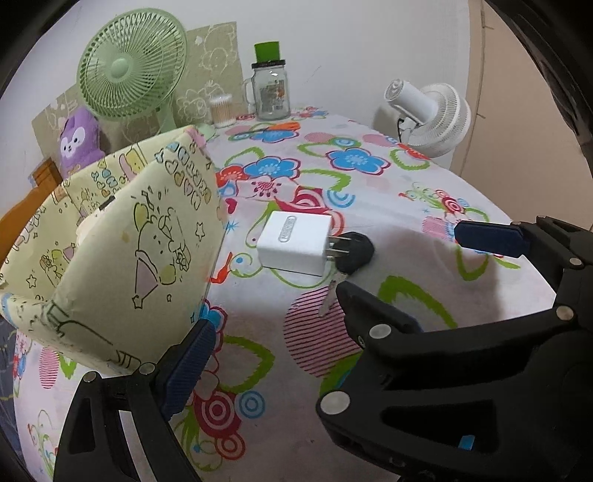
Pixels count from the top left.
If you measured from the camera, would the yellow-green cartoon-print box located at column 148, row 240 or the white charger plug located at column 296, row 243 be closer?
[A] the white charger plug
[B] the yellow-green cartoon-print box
B
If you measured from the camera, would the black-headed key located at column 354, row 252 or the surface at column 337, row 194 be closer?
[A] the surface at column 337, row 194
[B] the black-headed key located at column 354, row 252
B
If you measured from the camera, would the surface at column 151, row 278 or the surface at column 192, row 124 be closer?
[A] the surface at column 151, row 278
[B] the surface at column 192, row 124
A
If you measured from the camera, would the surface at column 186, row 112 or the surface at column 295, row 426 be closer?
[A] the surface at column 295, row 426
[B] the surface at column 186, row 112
A
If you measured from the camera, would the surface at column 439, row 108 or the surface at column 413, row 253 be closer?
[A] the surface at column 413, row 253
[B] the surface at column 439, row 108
A
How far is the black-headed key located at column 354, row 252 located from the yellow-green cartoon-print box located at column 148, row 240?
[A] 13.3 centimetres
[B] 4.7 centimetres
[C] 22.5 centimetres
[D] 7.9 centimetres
A
